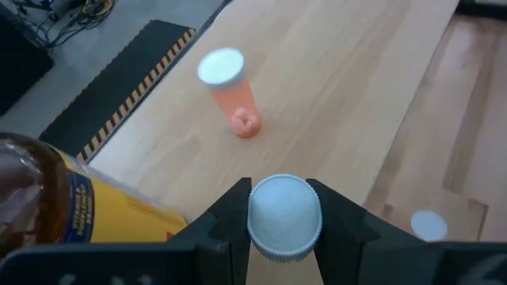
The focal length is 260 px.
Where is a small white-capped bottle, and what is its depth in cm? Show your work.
Location: (285, 218)
Opposite edges: (284, 174), (284, 261)
Size in pixels = 261 − 174 = 87 px
Real size ≈ 2.8 cm
Distance = focal length × real size / size in pixels = 260 × 2.8 / 87 = 8.4 cm
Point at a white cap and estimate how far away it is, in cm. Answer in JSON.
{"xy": [221, 66], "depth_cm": 13.5}
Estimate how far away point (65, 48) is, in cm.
224.5
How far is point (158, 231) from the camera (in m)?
0.125
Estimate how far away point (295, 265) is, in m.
0.140
